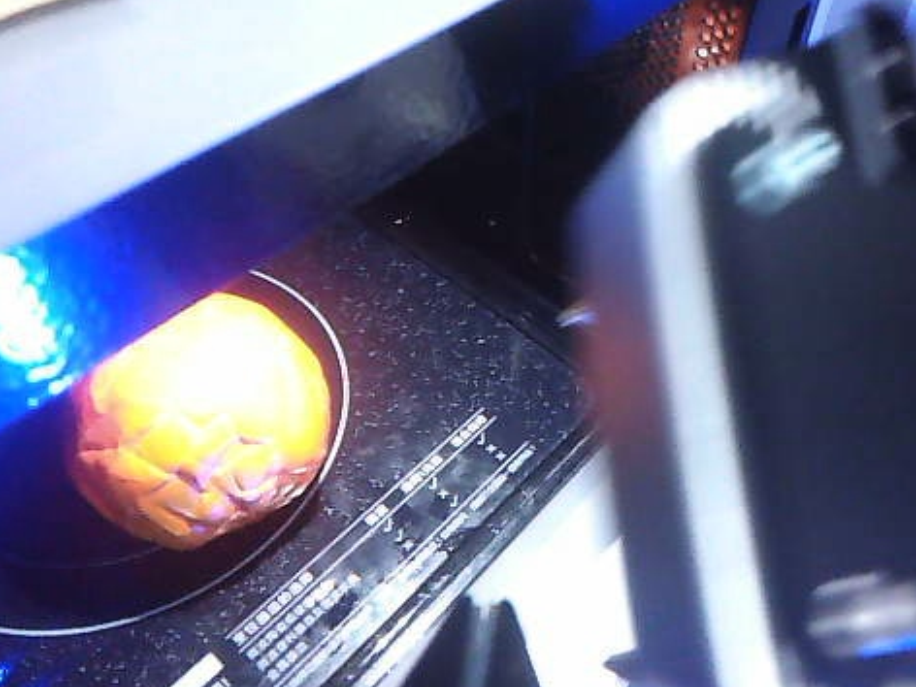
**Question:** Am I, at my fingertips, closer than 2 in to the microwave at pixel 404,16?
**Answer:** no

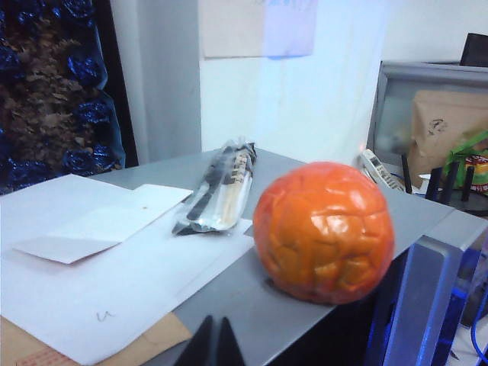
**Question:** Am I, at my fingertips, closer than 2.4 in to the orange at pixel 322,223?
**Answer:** no

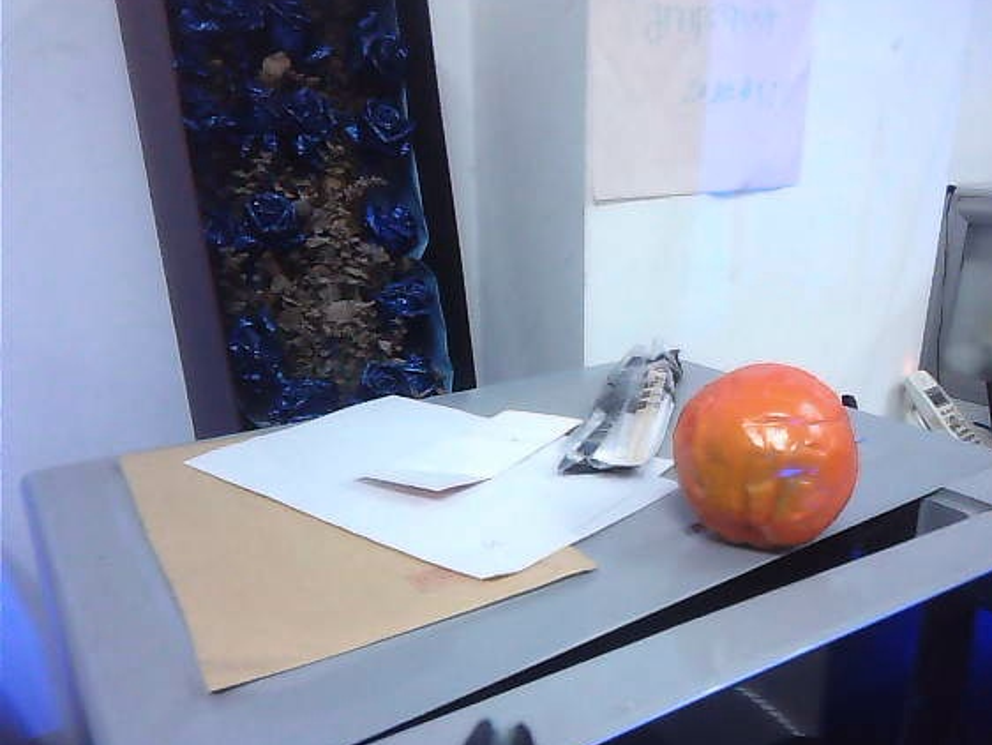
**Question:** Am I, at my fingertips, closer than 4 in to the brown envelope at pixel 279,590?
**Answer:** no

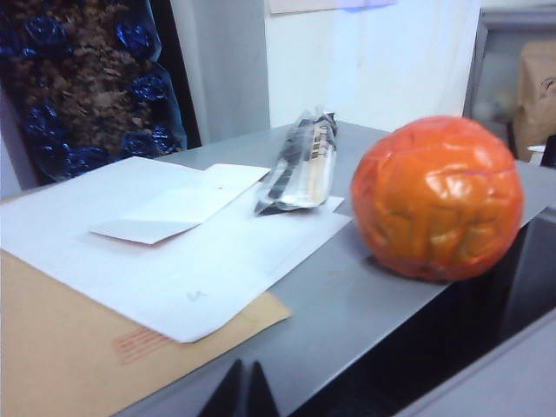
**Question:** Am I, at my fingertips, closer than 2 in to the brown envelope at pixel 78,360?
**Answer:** no

